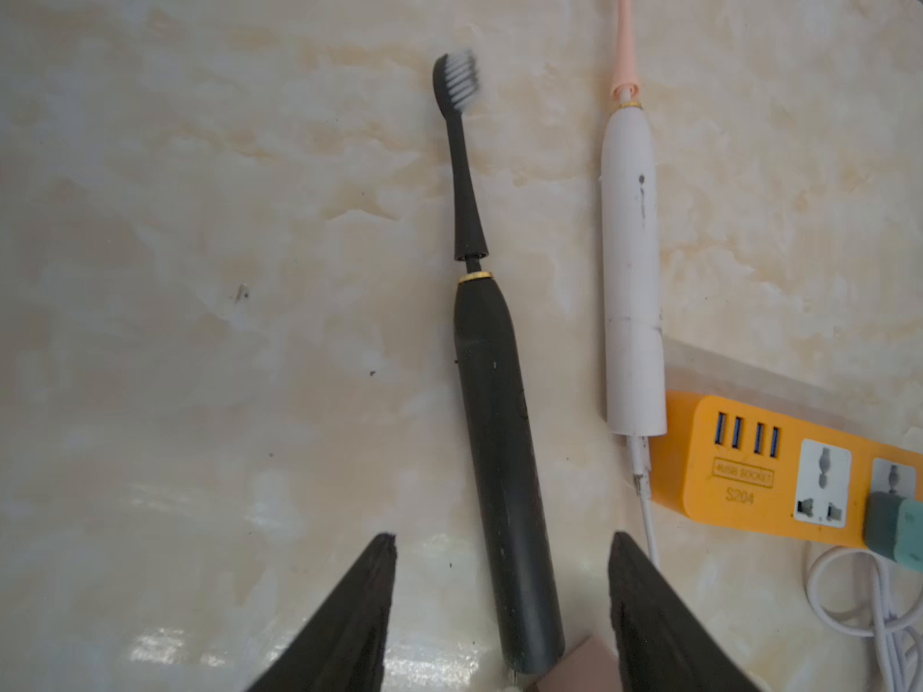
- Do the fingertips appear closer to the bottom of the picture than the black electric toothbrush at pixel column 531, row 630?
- no
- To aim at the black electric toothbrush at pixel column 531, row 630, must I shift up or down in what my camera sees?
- down
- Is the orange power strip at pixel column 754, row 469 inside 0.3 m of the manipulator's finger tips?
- yes
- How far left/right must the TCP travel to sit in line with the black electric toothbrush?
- right by 0.009 m
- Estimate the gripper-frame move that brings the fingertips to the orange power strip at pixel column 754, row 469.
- right by 0.105 m / down by 0.033 m / forward by 0.061 m
